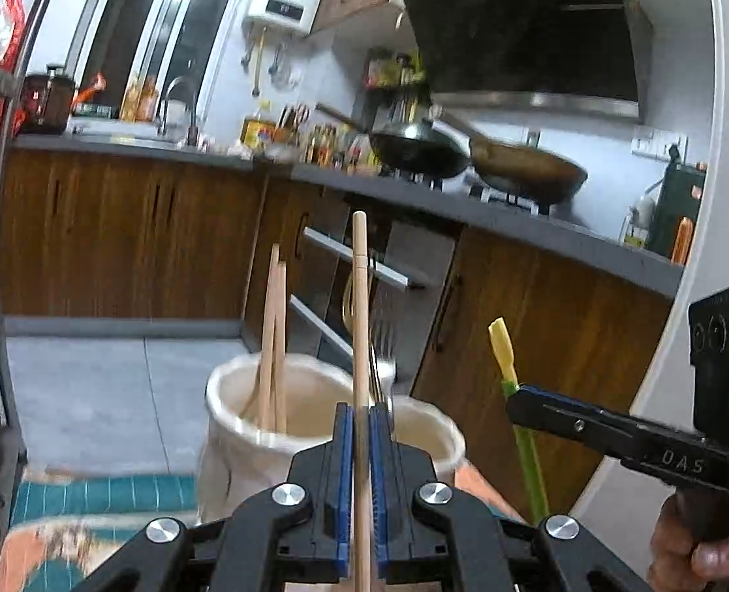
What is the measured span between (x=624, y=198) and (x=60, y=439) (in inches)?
67.90

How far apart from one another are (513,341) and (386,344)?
0.337 metres

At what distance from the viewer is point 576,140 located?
3.516 ft

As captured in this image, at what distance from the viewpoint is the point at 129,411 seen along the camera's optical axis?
3.506 feet

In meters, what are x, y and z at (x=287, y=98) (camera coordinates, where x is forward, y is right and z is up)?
(1.980, -0.413, 1.083)

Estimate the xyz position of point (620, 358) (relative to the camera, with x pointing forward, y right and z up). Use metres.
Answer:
(0.461, 0.347, -0.080)

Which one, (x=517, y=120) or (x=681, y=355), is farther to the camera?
(x=517, y=120)

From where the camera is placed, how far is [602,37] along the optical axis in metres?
0.792

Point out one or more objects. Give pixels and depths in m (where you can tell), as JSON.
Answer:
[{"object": "white ceramic holder", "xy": [238, 414]}, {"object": "patterned cloth", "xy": [55, 544], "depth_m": 0.170}, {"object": "fork", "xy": [382, 348]}, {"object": "wooden chopstick", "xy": [359, 309]}, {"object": "metal shelf rack", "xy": [0, 359]}]

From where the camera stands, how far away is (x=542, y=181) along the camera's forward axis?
844 millimetres

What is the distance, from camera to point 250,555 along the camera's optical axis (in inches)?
2.28

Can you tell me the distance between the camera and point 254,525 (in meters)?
0.066

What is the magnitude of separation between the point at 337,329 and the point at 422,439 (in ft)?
2.596

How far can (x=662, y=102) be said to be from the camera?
80.9 centimetres

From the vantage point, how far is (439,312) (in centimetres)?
75.5

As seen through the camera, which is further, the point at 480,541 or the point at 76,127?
the point at 76,127

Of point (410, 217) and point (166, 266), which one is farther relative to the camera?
point (166, 266)

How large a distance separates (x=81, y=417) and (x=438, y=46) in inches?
69.89
